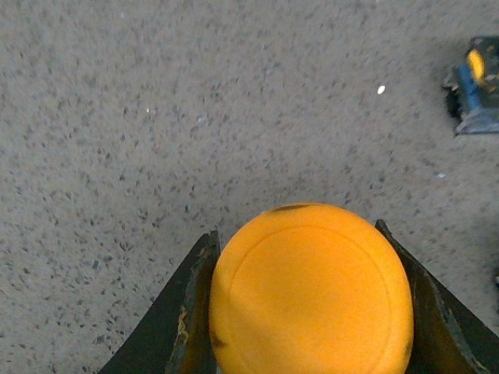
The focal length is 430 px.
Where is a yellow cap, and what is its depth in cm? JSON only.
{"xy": [310, 306], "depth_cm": 7.3}
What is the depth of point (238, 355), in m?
0.07
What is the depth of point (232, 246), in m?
0.08
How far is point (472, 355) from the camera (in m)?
0.06
